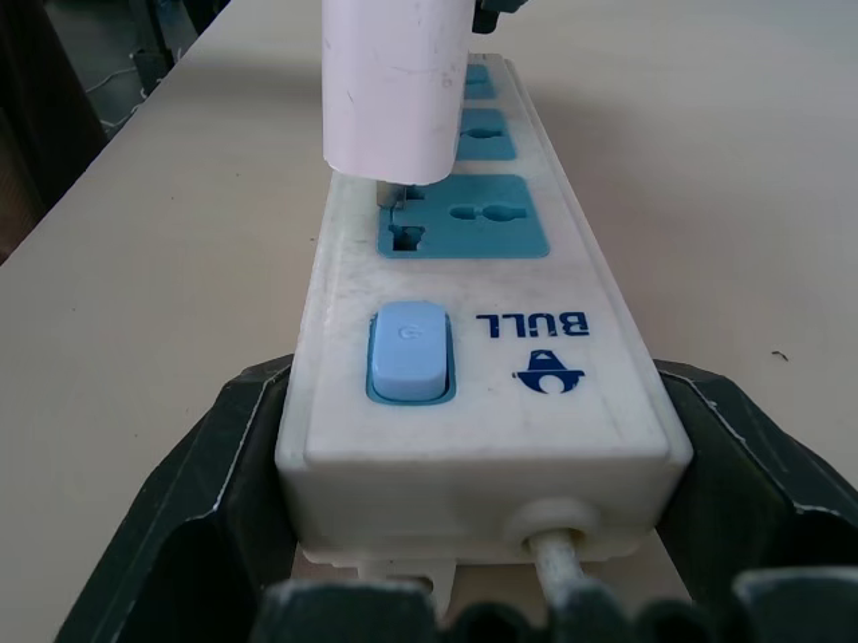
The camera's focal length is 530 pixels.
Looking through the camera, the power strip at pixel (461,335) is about 81 mm away.
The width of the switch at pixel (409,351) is 11 mm.
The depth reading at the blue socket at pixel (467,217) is 110 mm.
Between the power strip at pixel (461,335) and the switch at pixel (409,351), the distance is 10 mm.
